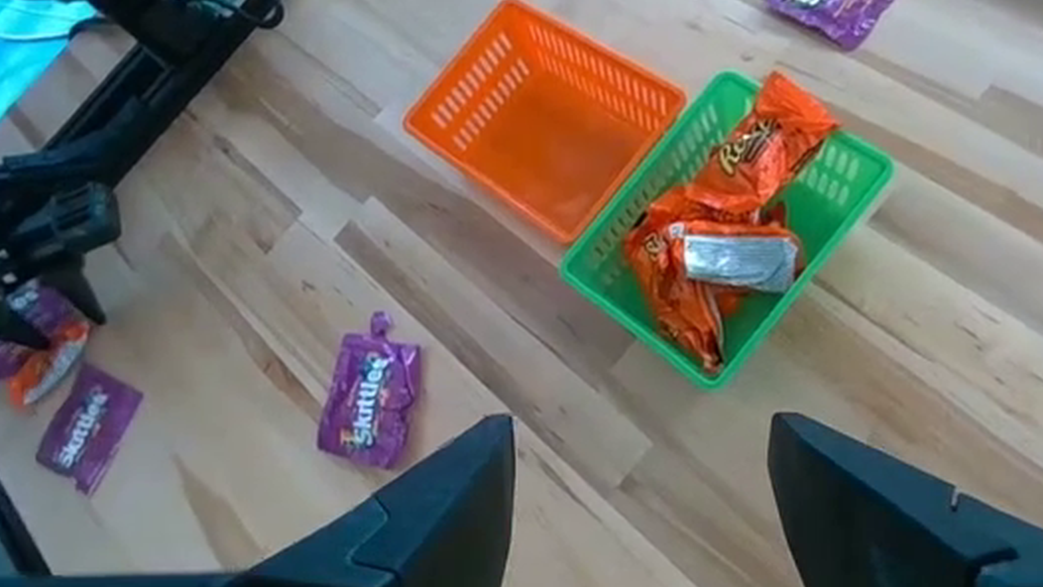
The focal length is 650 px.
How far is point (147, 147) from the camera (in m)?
0.554
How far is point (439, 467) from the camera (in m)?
0.084
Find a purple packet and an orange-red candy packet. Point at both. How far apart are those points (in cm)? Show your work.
Purple packet: pixel (94, 417), depth: about 49.3 cm
Orange-red candy packet: pixel (786, 127), depth: about 34.1 cm
Offset across the image: about 51.8 cm
Depth offset = 49.3 - 34.1 = 15.2 cm
Straight-line distance = sqrt(offset across the image^2 + depth offset^2) = sqrt(51.8^2 + 15.2^2) = 54.0 cm
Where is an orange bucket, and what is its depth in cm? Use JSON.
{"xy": [544, 112], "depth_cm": 45.5}
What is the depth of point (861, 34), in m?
0.408
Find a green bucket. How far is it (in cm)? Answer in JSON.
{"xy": [833, 191], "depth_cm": 37.4}
